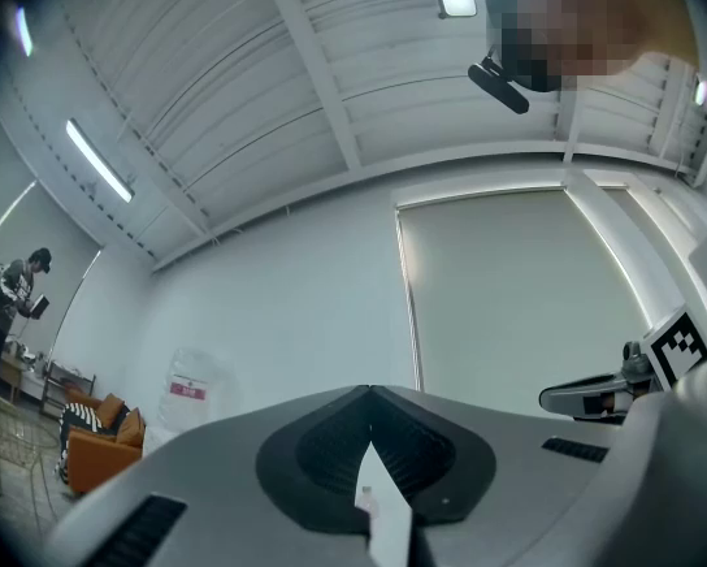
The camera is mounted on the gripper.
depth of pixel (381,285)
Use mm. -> 975 mm.
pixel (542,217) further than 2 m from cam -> No.
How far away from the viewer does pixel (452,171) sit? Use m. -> 1.363 m.
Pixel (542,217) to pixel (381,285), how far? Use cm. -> 134.5 cm.
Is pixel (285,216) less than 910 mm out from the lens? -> No.
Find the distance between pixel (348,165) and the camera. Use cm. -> 142.7 cm.
